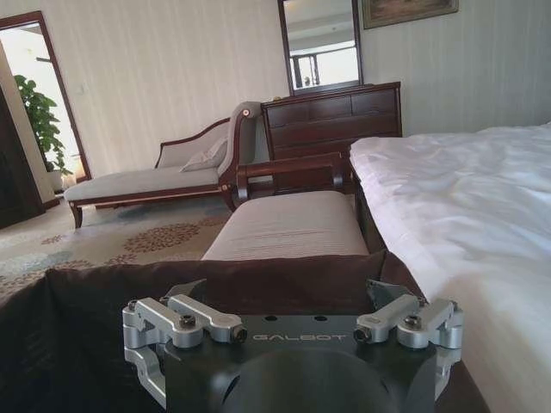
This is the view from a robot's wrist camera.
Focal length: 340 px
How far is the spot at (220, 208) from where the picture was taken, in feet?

10.3

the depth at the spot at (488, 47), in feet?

9.8

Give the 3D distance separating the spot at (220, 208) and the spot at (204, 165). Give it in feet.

1.4

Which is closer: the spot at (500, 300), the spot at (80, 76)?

spot at (500, 300)

